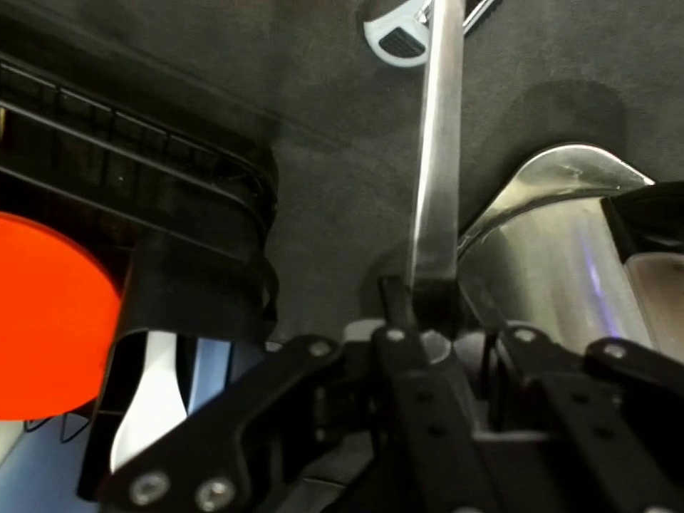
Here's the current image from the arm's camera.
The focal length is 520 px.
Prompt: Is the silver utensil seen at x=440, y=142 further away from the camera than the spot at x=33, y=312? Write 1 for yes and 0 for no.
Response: 0

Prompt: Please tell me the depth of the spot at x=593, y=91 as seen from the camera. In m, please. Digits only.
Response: 0.267

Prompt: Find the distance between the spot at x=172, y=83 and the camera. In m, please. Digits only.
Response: 0.287

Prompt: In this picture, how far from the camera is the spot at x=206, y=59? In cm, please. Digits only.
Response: 27.7

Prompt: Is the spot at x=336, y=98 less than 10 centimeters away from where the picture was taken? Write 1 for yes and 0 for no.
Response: 0

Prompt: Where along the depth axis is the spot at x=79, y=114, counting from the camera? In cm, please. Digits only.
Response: 24.6

